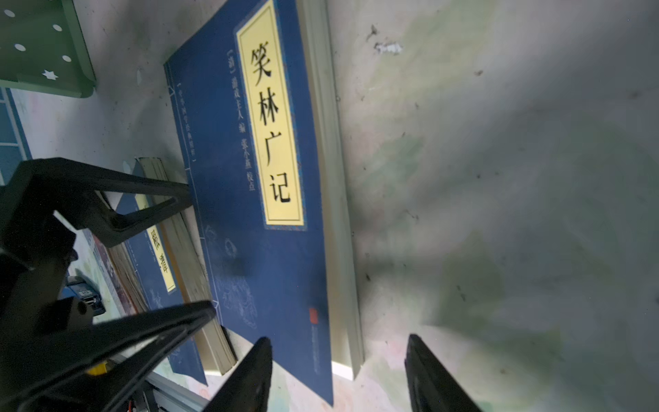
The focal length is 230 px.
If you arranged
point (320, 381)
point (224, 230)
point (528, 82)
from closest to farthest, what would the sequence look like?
point (528, 82) < point (320, 381) < point (224, 230)

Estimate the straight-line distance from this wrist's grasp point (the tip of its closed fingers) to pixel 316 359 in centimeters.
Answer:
3.5

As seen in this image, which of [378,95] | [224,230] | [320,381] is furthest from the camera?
[224,230]

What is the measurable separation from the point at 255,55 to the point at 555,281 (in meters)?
0.149

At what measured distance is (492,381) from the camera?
0.096 meters

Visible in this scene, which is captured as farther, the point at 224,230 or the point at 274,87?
the point at 224,230

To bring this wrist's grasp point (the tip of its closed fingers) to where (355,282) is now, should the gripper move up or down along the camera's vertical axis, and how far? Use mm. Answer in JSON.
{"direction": "up", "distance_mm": 18}

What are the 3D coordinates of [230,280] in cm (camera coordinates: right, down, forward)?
(-7.1, 4.2, 15.9)

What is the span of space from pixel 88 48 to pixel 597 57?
1.312 feet

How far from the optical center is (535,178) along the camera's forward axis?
0.077 meters

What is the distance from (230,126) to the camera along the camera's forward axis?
0.429 feet

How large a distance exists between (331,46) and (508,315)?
0.128m

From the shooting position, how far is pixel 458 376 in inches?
4.08

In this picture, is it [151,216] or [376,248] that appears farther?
[151,216]

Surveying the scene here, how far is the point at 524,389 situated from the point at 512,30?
0.121 m

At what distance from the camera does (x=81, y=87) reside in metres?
0.245

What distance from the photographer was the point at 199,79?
14.1 cm

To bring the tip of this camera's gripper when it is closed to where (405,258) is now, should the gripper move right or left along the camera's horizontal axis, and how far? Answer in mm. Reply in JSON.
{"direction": "right", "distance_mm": 33}

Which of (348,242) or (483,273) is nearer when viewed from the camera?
(483,273)

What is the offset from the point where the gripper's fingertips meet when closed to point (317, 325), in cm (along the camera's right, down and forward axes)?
(-0.8, 0.2, 2.4)

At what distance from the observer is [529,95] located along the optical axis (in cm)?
7.5

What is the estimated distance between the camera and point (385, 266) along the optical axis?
0.112 m

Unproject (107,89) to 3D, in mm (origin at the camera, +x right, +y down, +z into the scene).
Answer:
(-235, -122, 241)

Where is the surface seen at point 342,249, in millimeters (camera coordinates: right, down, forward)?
(4, 15, 112)

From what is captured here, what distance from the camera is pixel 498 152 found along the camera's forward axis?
81 millimetres

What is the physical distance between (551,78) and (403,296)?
91mm

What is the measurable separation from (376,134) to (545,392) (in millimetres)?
114
